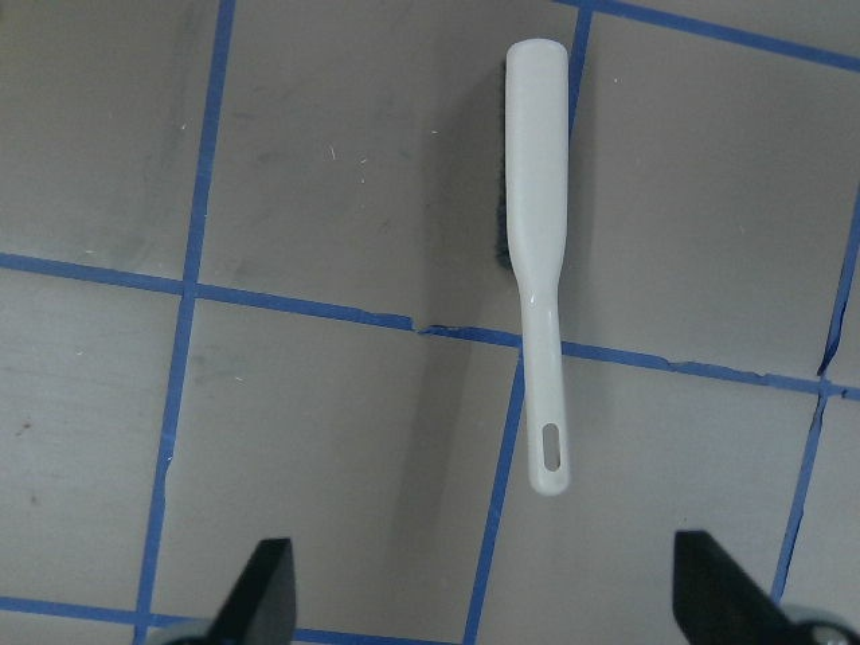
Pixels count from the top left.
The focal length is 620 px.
horizontal and vertical gripper correction for the brush handle at (535, 81) - 5 cm to the right / 18 cm up.
the brush handle at (535, 81) offset from the fingertips along pointing direction - 24 cm.
